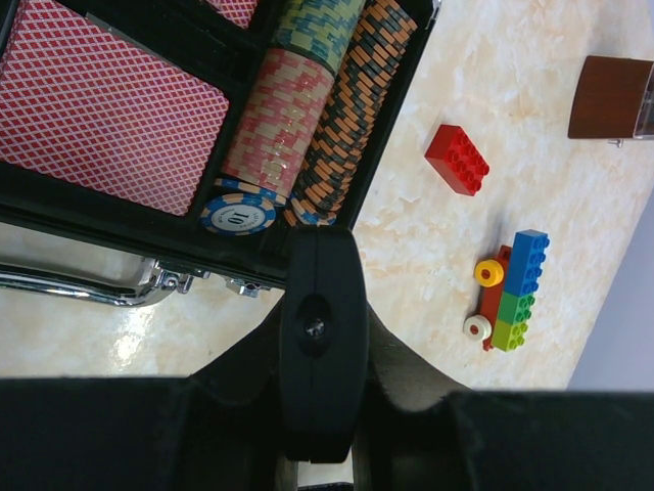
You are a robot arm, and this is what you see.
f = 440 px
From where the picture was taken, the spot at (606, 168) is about 634 millimeters away.
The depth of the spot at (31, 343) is 211 millimeters.
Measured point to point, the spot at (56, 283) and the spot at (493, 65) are 376 millimeters apart.
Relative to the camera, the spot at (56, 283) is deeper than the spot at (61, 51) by 35 millimeters.
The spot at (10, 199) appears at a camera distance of 159 millimeters.
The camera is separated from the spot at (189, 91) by 205 millimeters.
